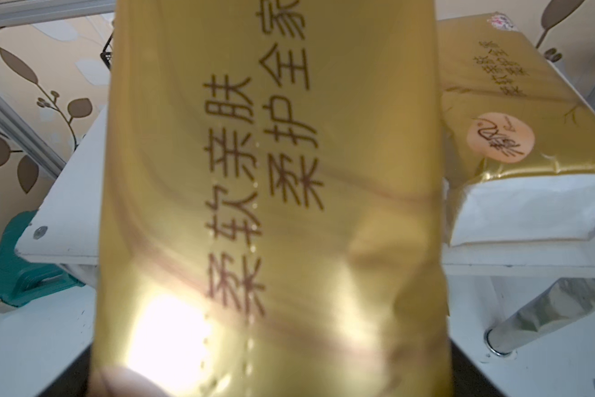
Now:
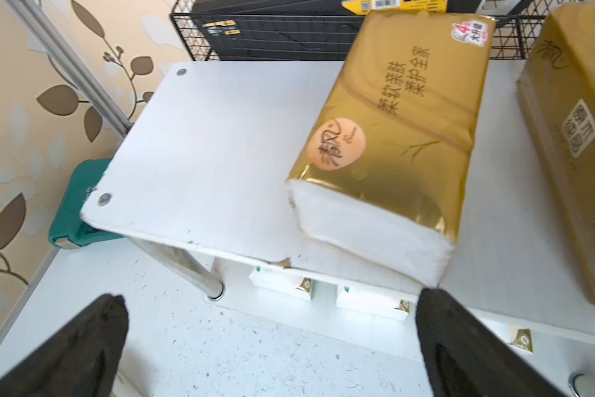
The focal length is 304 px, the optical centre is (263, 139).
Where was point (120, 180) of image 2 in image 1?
[56, 212]
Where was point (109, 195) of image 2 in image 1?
[45, 228]
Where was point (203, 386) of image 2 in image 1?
out of view
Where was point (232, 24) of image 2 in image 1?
hidden
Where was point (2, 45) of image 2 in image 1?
out of view
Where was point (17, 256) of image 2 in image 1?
out of view
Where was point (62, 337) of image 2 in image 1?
on the gripper
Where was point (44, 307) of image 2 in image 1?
out of view
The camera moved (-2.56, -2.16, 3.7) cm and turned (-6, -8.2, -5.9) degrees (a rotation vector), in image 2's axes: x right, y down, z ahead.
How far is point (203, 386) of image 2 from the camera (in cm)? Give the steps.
In image 1: out of view, so can't triangulate
Depth by eye ~ 47.1 cm
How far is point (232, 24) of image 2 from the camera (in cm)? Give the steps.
In image 1: hidden, so can't triangulate
Depth by eye ~ 31.3 cm
